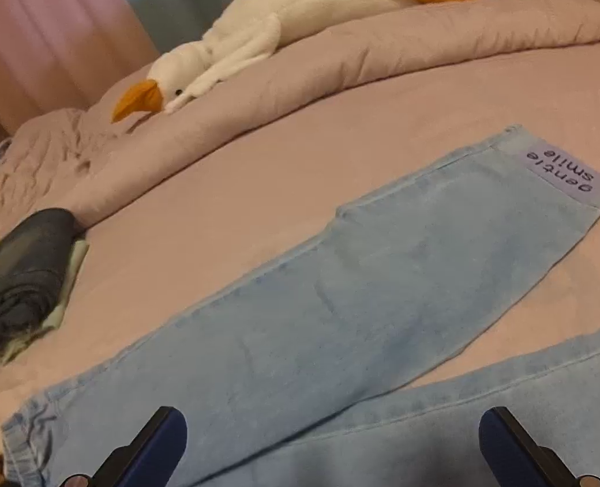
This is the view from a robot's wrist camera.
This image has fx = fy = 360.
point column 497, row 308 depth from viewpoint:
0.201m
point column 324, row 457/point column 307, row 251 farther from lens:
Point column 307, row 251
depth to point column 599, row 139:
0.266m
